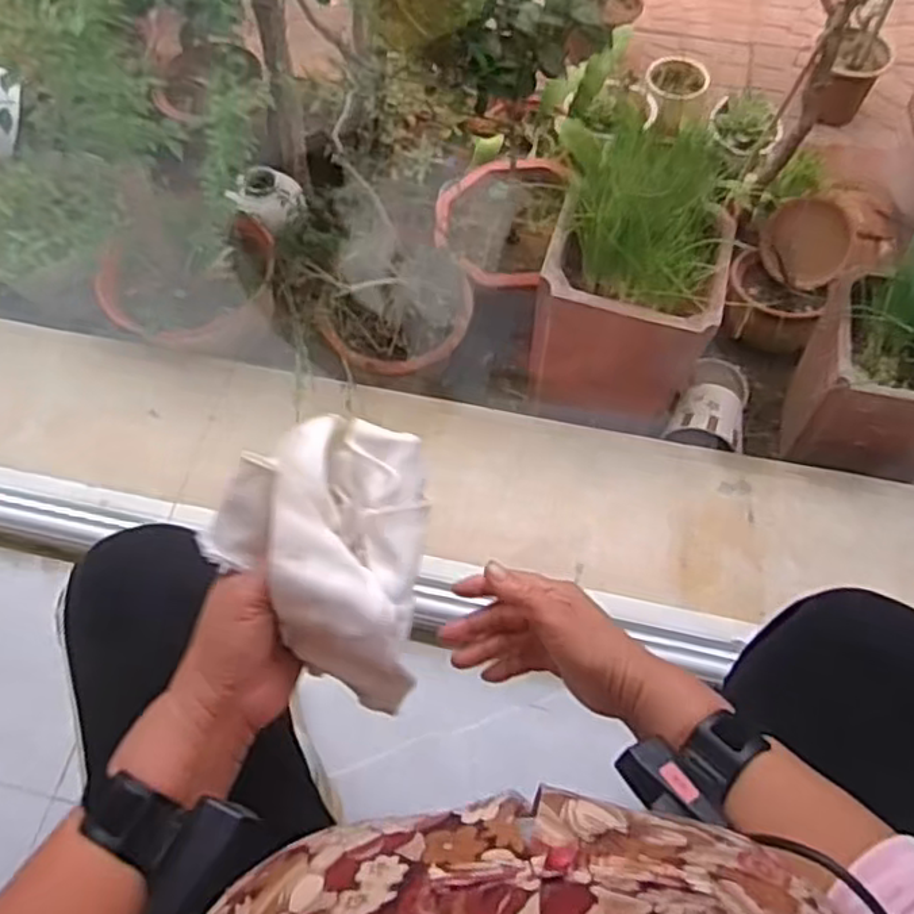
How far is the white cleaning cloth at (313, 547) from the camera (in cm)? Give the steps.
Edge pixels: (365, 420), (365, 707)
True size ≈ 17.8 cm
Size in the image = 707 - 420 = 287 px
Focal length ≈ 830 px
Distance = focal length × true size / size in the image = 830 × 17.8 / 287 = 51.5 cm
